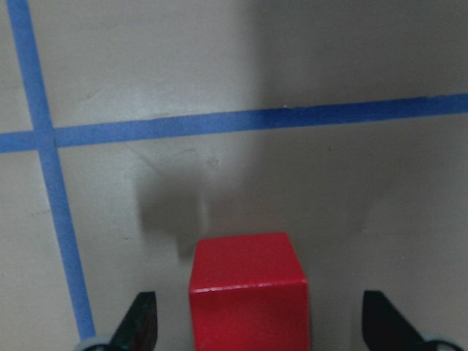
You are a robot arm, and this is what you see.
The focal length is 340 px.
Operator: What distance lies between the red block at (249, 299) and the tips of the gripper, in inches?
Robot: It measures 0.9in.
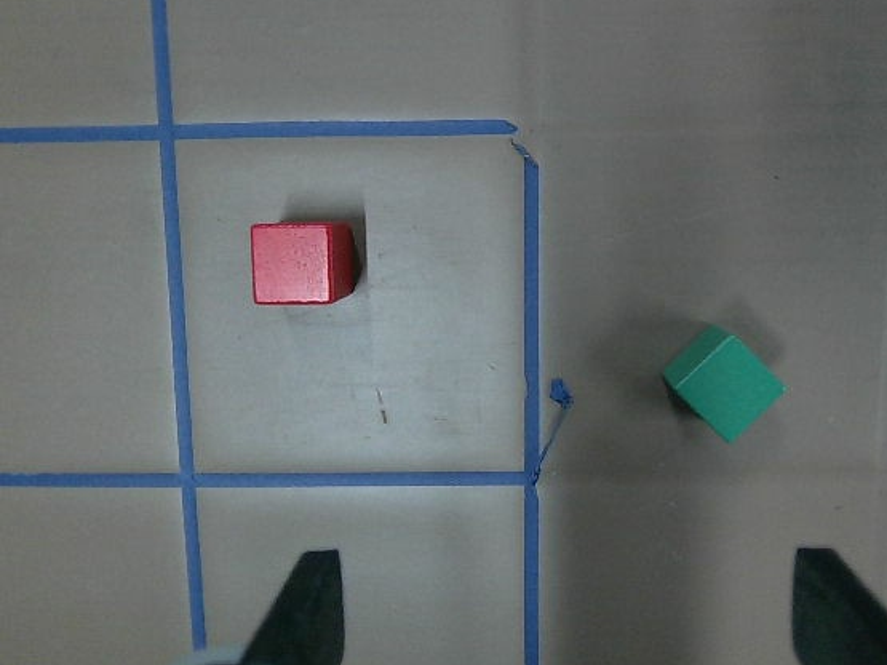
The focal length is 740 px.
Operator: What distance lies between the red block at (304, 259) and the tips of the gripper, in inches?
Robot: It measures 12.8in.
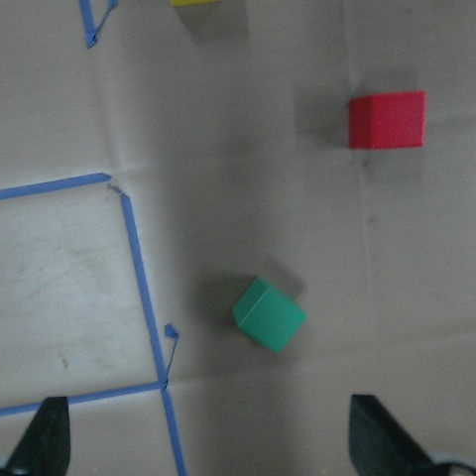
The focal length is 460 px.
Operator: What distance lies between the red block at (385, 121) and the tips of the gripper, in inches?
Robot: It measures 13.4in.
